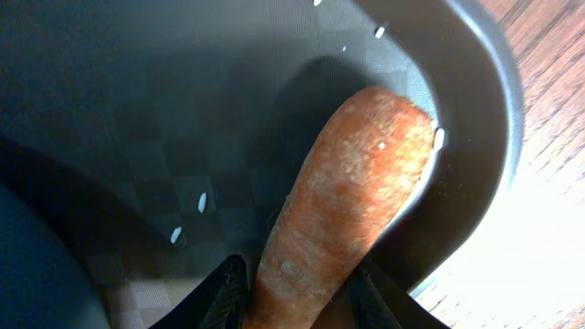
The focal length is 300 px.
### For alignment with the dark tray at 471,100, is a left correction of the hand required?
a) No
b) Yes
a

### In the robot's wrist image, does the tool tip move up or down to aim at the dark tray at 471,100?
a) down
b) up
b

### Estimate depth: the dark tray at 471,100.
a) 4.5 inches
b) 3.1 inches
b

